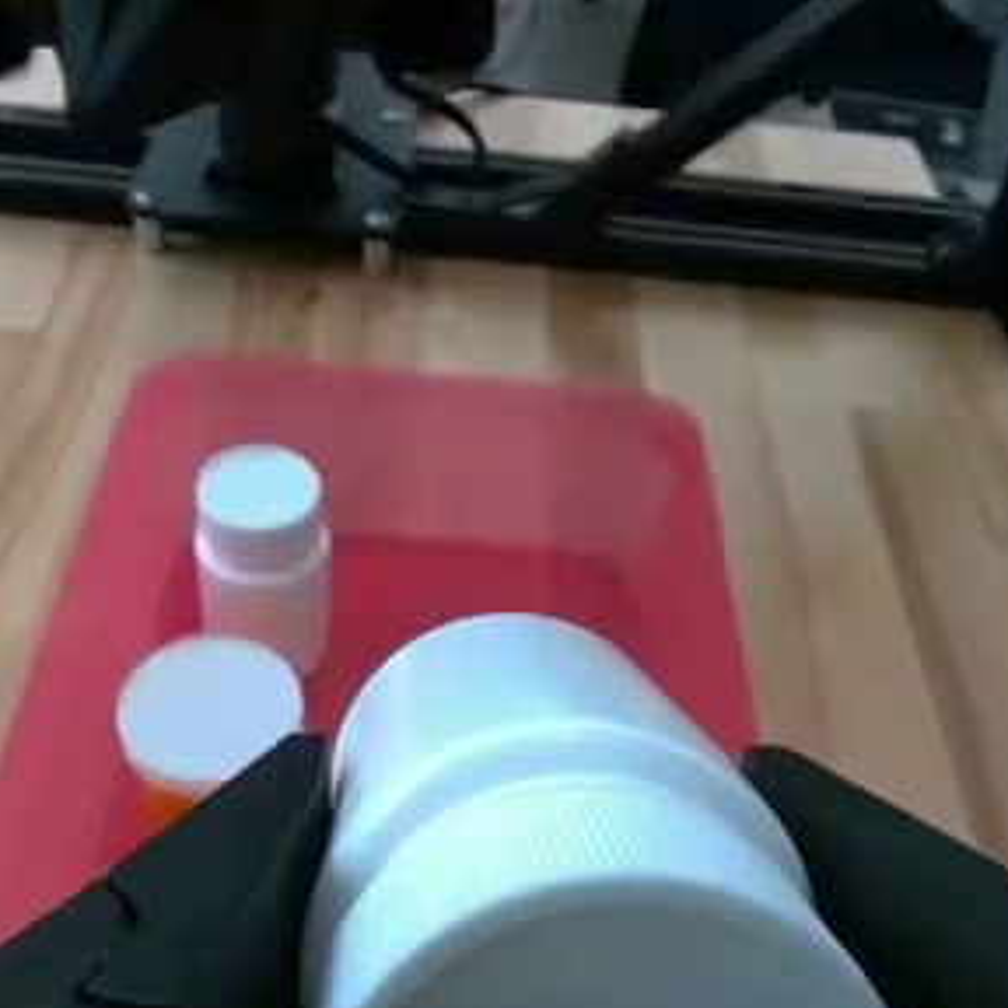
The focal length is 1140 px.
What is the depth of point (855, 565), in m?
0.430
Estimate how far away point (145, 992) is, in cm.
6.2
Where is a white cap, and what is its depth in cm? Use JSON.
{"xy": [208, 698], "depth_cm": 28.3}
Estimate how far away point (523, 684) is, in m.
0.094
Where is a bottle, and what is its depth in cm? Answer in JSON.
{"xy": [260, 530], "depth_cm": 31.9}
